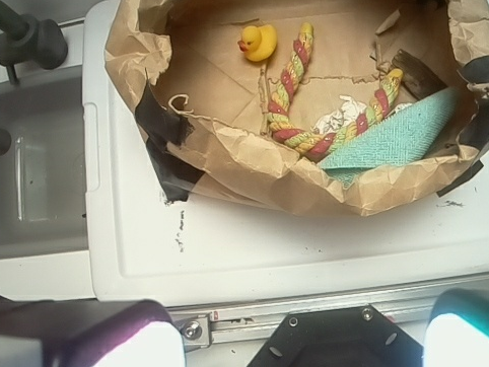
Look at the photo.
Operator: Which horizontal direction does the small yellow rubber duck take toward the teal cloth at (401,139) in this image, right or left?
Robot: right
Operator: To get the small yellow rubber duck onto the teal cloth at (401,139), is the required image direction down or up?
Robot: down
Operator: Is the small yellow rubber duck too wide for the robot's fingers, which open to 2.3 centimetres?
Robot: Yes
